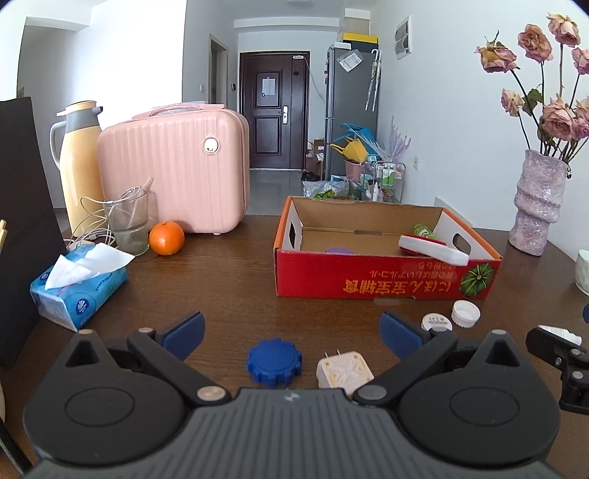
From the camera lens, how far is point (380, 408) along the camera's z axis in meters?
0.06

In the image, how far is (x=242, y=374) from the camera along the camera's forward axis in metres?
0.24

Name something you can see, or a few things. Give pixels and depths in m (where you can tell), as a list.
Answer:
- blue gear-shaped cap [274,362]: 0.241 m
- pink suitcase [176,170]: 0.449 m
- dark wooden tabletop [228,279]: 0.394 m
- blue tissue pack [79,290]: 0.269 m
- glass [127,220]
- white plug adapter [344,370]: 0.215 m

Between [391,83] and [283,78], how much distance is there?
250.8cm

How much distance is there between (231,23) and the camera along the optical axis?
320.5cm

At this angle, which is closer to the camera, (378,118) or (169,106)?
(169,106)

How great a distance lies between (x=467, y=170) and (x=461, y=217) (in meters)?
0.24

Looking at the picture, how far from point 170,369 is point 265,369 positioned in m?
0.18

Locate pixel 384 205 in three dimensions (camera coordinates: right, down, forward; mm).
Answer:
(181, -79, 523)

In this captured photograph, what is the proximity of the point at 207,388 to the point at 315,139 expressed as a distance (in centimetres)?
471.7

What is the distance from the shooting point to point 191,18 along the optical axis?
1.98 m

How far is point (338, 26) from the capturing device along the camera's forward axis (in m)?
3.29

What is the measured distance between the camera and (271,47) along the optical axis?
12.164 ft

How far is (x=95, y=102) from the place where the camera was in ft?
1.47

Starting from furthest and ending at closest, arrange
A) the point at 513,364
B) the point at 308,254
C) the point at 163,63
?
the point at 163,63 → the point at 308,254 → the point at 513,364

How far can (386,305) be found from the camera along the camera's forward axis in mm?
346

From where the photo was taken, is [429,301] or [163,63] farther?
[163,63]

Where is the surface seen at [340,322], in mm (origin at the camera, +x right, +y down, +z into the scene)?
(57, 92, 318)
